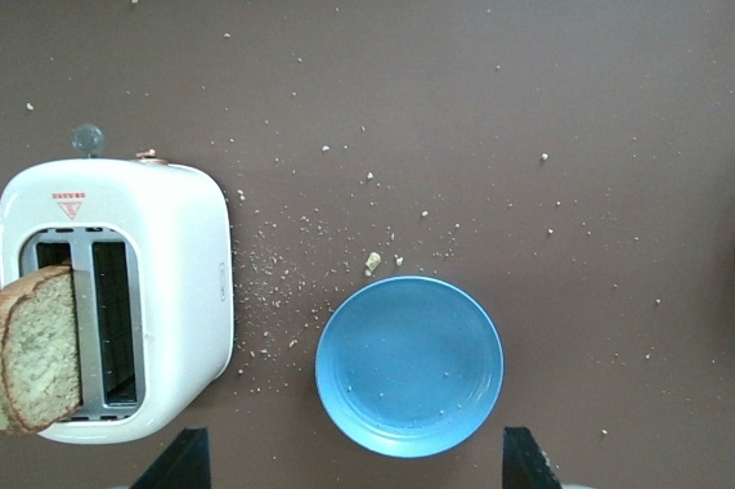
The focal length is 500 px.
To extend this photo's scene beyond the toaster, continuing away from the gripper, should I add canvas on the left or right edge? left
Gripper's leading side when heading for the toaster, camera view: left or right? left
